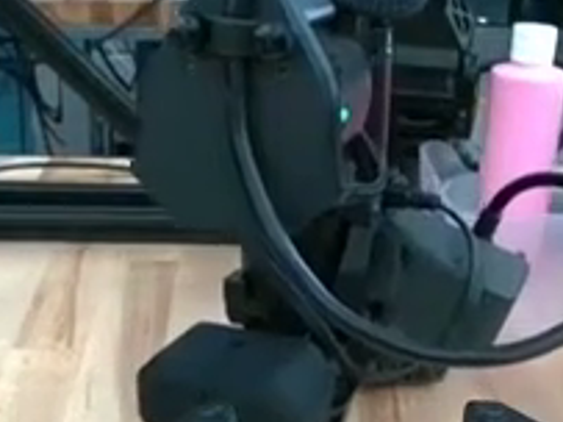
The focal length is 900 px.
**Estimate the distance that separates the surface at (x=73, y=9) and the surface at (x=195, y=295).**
117.5cm

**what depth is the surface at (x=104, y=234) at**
67.3cm

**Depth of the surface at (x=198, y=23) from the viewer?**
25.1cm

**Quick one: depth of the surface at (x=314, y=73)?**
24.8cm

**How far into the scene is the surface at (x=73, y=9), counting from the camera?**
165.3cm

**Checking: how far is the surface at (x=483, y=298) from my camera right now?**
33.2cm

